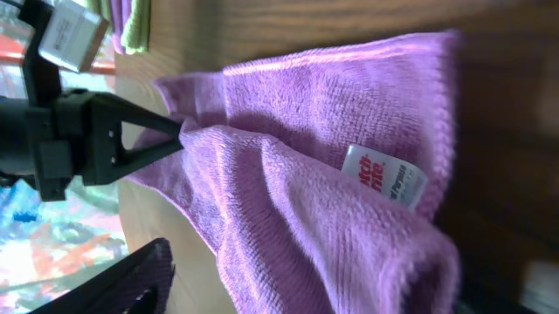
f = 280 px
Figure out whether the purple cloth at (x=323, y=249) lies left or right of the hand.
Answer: right
